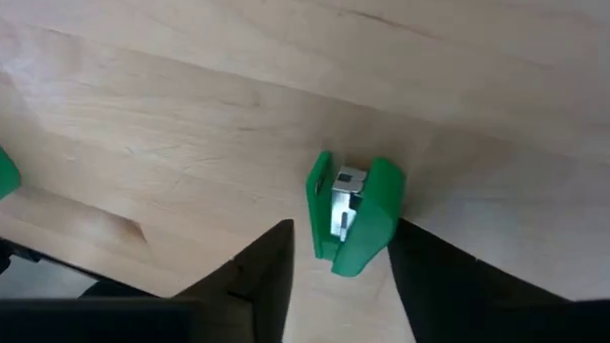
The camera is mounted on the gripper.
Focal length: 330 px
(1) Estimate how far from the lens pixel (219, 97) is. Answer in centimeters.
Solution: 8.4 cm.
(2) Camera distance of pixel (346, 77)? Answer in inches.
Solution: 2.8 in.
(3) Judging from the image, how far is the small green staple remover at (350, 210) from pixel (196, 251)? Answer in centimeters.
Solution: 8.0 cm.
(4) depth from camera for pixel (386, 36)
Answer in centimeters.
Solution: 6.4 cm.
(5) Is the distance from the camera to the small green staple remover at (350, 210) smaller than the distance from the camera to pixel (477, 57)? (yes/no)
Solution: No.
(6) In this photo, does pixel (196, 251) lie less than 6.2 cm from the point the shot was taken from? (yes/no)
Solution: No.
